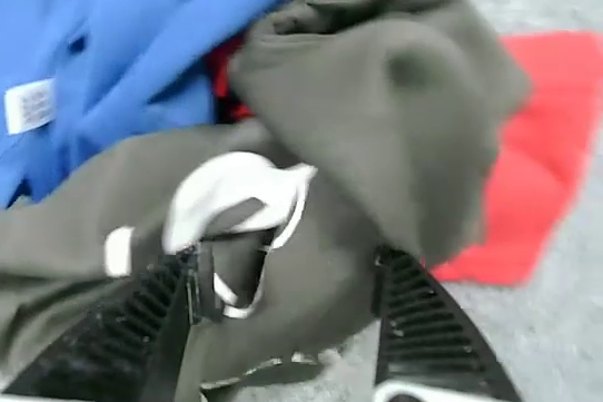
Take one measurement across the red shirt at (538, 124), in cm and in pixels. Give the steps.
Real size ~ 12.0 cm
Edges: (491, 285), (566, 33)
Apparent size = sqrt((566 - 491)**2 + (285 - 33)**2) = 263 px
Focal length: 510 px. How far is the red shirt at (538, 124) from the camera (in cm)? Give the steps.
Distance from the camera = focal length * real size / apparent size = 510 * 12.0 / 263 = 23.3 cm
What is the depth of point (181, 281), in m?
0.113
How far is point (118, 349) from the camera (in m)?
0.091
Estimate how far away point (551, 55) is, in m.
0.217
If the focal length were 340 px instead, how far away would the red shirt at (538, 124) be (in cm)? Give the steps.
Distance from the camera = focal length * real size / apparent size = 340 * 12.0 / 263 = 15.5 cm
